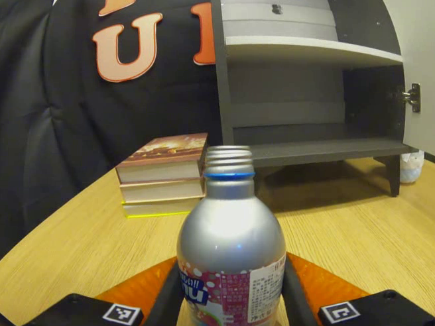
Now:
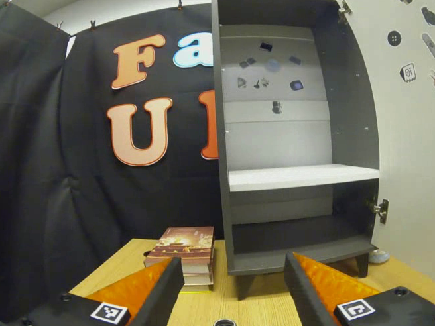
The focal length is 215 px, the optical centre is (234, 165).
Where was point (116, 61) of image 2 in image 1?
out of view
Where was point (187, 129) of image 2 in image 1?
[179, 39]
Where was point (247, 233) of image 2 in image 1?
[248, 133]
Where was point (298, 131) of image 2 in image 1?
[302, 32]
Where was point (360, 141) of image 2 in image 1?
[372, 35]
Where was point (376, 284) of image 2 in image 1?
[410, 205]
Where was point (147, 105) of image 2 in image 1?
[135, 22]
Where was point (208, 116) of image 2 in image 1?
[201, 24]
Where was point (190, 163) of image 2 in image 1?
[181, 73]
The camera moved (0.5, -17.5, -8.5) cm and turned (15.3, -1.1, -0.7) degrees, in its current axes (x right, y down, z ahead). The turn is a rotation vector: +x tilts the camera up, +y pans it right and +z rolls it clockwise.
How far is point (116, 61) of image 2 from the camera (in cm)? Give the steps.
Same point in image 1: out of view, so can't triangulate
Depth ≈ 82.9 cm
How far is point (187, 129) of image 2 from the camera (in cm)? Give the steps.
Same point in image 1: (179, 39)
Lens distortion: too large to triangulate
Depth ≈ 85.6 cm
